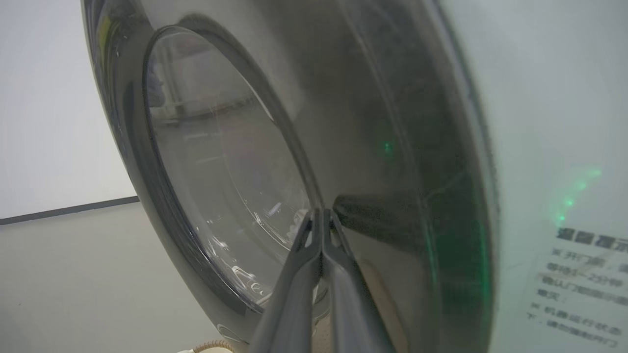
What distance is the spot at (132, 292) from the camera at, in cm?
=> Roughly 71.1 centimetres
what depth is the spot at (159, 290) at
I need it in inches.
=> Roughly 27.5 inches
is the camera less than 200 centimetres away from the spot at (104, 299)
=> Yes
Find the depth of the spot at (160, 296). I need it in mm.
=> Roughly 696 millimetres
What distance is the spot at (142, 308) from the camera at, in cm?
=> Roughly 66.3 centimetres
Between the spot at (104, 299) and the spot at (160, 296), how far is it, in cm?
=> Roughly 16.7 centimetres
